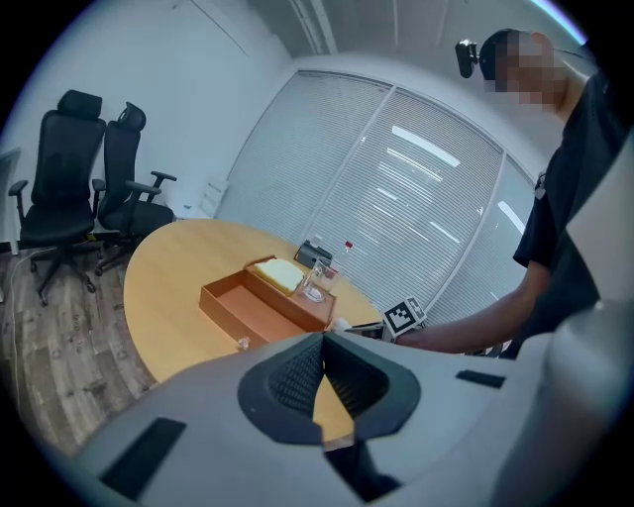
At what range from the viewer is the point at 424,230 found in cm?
90.0

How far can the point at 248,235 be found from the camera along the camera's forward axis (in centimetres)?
72.0

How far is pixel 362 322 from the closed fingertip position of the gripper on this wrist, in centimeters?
51.3

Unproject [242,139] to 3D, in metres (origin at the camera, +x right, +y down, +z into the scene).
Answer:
(-0.828, -1.249, 1.261)

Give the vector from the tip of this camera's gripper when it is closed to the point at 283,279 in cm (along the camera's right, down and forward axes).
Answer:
(-9.1, 0.5, 23.3)

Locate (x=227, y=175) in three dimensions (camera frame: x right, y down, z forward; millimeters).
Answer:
(-1020, -882, 1392)

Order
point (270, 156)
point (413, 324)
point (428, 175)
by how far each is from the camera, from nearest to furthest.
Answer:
point (413, 324)
point (428, 175)
point (270, 156)

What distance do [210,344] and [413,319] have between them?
1.262 feet

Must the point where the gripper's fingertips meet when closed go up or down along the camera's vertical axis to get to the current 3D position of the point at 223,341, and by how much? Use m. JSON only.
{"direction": "down", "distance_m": 0.098}

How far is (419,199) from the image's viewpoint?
890 mm

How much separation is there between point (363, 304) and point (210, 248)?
2.318 ft

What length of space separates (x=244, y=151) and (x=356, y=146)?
112.8 centimetres

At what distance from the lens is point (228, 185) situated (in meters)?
1.333

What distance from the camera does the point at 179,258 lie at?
30.5cm

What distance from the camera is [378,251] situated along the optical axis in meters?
1.006

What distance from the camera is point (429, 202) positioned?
87.0cm

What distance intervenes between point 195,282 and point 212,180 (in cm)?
165.2

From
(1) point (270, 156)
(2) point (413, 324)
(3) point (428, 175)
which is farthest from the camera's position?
(1) point (270, 156)

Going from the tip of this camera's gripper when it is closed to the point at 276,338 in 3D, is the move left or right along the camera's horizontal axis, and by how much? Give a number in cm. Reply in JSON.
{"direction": "left", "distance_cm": 9.6}

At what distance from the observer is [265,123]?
117.3 cm

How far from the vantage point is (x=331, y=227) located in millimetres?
1086

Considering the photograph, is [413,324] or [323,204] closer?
[413,324]

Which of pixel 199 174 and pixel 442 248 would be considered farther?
pixel 199 174

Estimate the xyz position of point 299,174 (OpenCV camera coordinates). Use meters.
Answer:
(-0.159, -0.652, 1.120)

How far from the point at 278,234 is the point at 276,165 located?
2.014 ft

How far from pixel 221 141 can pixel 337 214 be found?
1.419 meters

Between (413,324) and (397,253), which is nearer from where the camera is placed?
(413,324)
